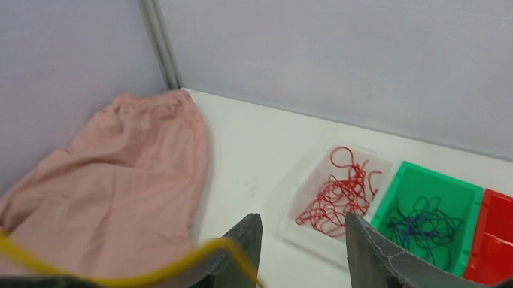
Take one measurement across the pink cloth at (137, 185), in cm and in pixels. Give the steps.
Actual span ≈ 32.8 cm
Edges: (50, 262), (204, 128)
Apparent span = √((204 - 50)² + (262 - 128)²) = 204 px
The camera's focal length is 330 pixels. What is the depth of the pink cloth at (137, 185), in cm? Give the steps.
Depth = focal length · actual span / apparent span = 330 · 32.8 / 204 = 53.1 cm
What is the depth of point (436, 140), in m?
0.67
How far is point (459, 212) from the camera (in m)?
0.48
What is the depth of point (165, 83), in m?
0.81
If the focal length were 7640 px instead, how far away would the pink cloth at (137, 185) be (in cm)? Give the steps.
Depth = focal length · actual span / apparent span = 7640 · 32.8 / 204 = 1228.4 cm
